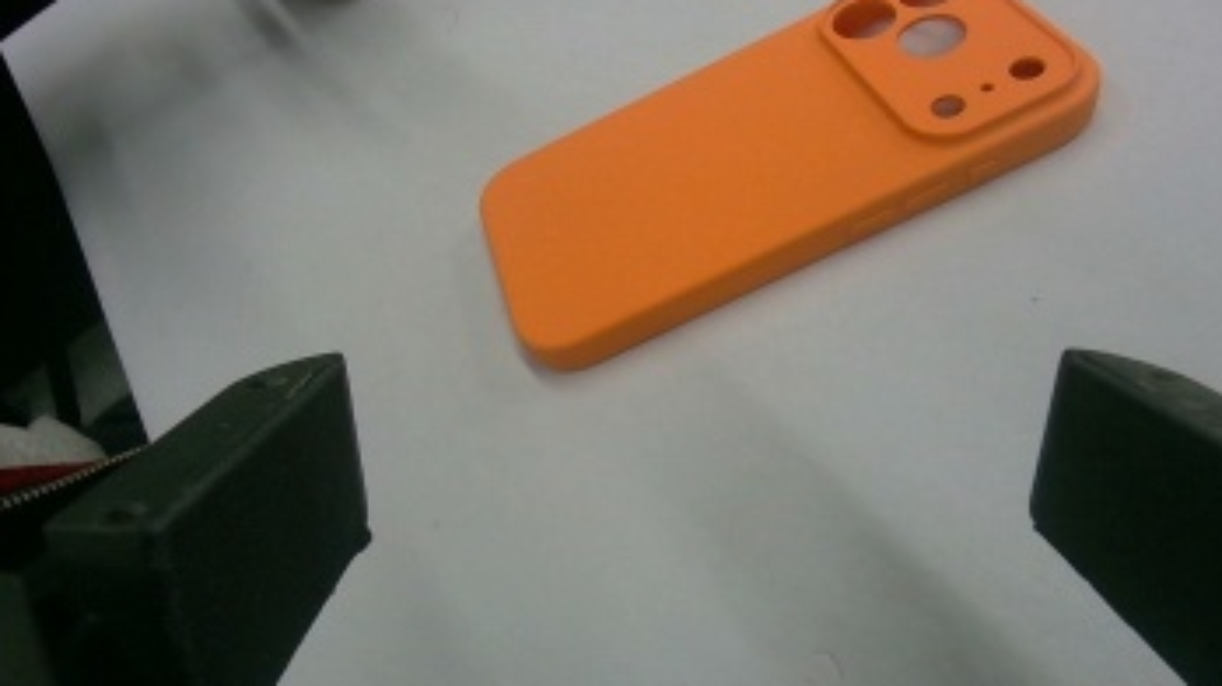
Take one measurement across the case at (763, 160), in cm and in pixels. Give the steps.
Real span ≈ 14.9 cm
Opposite edges: (501, 285), (1048, 25)
Apparent span = sqrt((1048 - 501)^2 + (285 - 25)^2) = 606 px
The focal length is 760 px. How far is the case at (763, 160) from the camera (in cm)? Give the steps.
Distance from the camera = focal length * real span / apparent span = 760 * 14.9 / 606 = 18.7 cm
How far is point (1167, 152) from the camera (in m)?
0.17
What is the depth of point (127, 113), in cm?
34.5
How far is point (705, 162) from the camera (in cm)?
19.8
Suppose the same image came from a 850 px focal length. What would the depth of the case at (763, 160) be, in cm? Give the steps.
Distance from the camera = focal length * real span / apparent span = 850 * 14.9 / 606 = 20.9 cm
